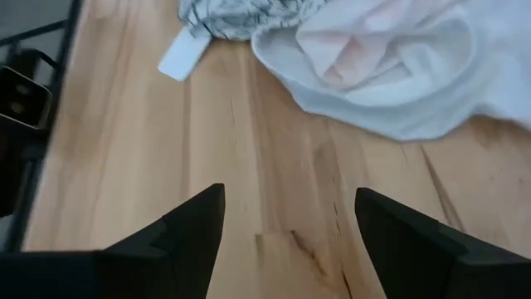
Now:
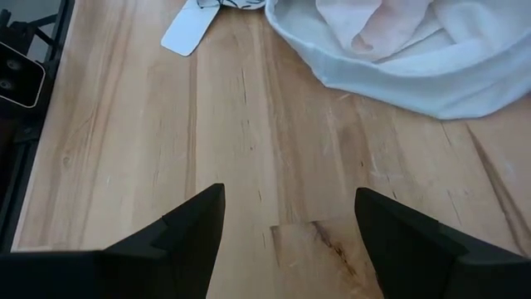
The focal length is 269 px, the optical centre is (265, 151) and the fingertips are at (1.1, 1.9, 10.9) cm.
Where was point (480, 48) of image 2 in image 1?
[429, 81]
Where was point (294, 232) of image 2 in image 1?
[275, 240]
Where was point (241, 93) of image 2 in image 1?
[230, 115]
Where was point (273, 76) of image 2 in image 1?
[257, 99]
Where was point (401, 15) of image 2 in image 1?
[367, 50]
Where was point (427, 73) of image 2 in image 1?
[388, 103]
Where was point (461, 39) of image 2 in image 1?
[415, 72]
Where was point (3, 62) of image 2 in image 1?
[13, 87]
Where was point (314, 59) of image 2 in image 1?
[293, 87]
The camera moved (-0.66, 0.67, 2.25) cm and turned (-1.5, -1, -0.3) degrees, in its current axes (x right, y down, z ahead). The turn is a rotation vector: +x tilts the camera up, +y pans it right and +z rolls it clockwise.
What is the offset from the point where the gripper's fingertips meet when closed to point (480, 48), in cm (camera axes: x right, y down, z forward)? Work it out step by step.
Same point in image 1: (429, 81)
Lens distortion: small
Without the rotation = (429, 81) rotated by (1.5, 1, 0.3) degrees = (437, 74)
Parallax in x = 437 - 480 = -43 px
Pixels from centre = 437 - 265 = 172 px
Depth = (focal length * move right - pixels from centre * move ahead) / parallax = (269 * (-0.66) - 172 * 2.25) / (-43) = (-177.54 - 387) / (-43) = -564.54 / (-43) = 13.1 cm
Right of the camera ≈ 10.6 cm
Down from the camera ≈ -5.1 cm
From the fingertips = (right, down, depth) - fingertips = (10.6, -5.1, 13.1) - (1.1, 1.9, 10.9) = (9.5, -7.0, 2.2) cm
Is that point where the fingertips would close? no
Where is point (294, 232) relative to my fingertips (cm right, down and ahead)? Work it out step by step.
Same point in image 1: (275, 240)
Lens distortion: small
Without the rotation = (275, 240) rotated by (1.5, 1, 0.3) degrees = (279, 232)
Parallax in x = 279 - 294 = -15 px
Pixels from centre = 279 - 265 = 14 px
Depth = (focal length * move right - pixels from centre * move ahead) / parallax = (269 * (-0.66) - 14 * 2.25) / (-15) = (-177.54 - 31.5) / (-15) = -209.04 / (-15) = 13.9 cm
Right of the camera = (x - centre x) * depth / focal length = (294 - 265) * 13.9 / 269 = 1.5 cm
Down from the camera = (y - centre y) * depth / focal length = (232 - 151) * 13.9 / 269 = 4.2 cm
From the fingertips = (right, down, depth) - fingertips = (1.5, 4.2, 13.9) - (1.1, 1.9, 10.9) = (0.4, 2.3, 3.0) cm
Is that point where the fingertips would close? no
